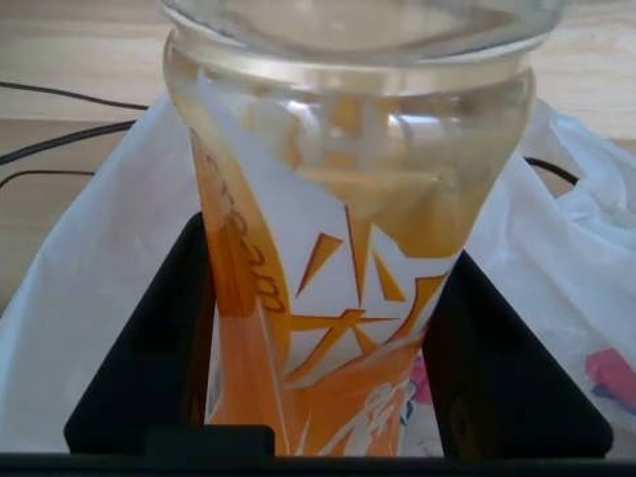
**Question:** does the spot at pixel column 599, row 54 exceed 0.2m in distance from the camera
**Answer:** yes

**Question:** Kindly provide the distance between the spot at pixel column 82, row 97 and the spot at pixel column 632, row 412. [metres] Number only.
**Answer:** 0.417

**Question:** Is the distance from the camera to the spot at pixel column 107, row 406 smaller than the distance from the camera to the spot at pixel column 566, row 68?
**Answer:** yes

